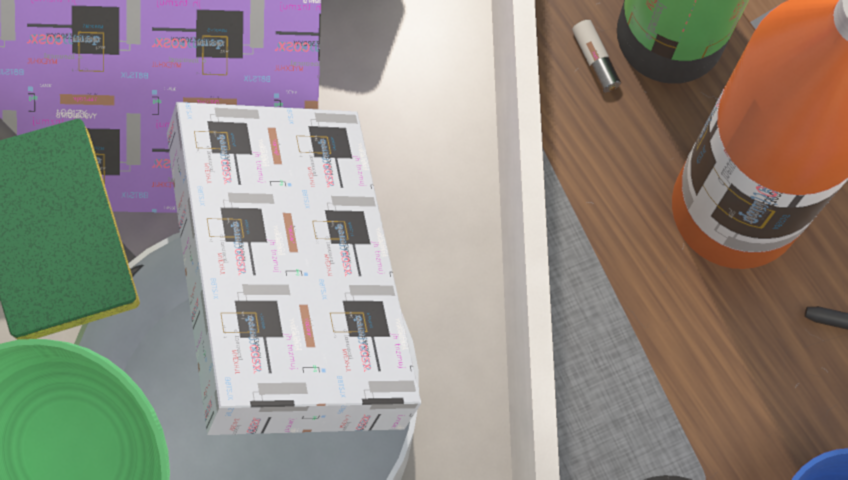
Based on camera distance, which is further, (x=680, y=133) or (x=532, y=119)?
(x=680, y=133)

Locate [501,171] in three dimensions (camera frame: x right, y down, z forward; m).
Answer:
(0.051, -0.045, 1.006)

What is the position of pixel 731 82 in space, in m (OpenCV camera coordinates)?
(0.170, -0.087, 0.849)

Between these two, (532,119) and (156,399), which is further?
(156,399)

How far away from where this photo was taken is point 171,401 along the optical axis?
97.9 cm

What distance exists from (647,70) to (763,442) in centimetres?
26.1

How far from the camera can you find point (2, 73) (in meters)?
0.93

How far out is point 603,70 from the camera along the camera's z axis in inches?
40.99

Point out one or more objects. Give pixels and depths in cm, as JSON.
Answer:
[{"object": "box", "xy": [288, 272], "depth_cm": 83.3}, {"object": "battery", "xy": [596, 56], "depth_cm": 104.4}]

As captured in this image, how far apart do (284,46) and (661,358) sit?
0.32m

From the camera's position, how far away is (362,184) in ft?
2.90

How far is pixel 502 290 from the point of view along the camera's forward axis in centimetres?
100.7

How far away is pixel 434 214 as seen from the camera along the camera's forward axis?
3.352ft

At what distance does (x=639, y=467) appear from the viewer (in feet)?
3.21

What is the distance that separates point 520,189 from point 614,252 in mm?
176

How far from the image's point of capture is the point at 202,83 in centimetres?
94.2

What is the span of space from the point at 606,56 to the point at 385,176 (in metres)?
0.17

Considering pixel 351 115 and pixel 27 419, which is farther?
pixel 351 115
